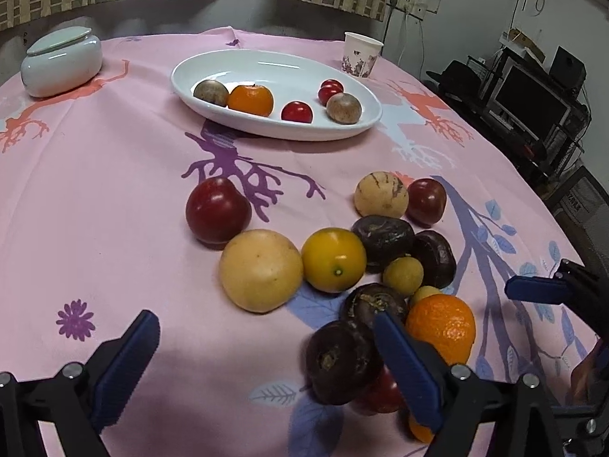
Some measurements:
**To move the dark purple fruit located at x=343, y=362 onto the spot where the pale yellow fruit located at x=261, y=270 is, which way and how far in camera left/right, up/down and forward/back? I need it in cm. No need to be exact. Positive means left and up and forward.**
(4, 4, 3)

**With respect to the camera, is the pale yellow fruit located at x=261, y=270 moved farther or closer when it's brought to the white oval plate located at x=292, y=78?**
farther

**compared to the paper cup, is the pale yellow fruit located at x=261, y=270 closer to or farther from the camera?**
closer

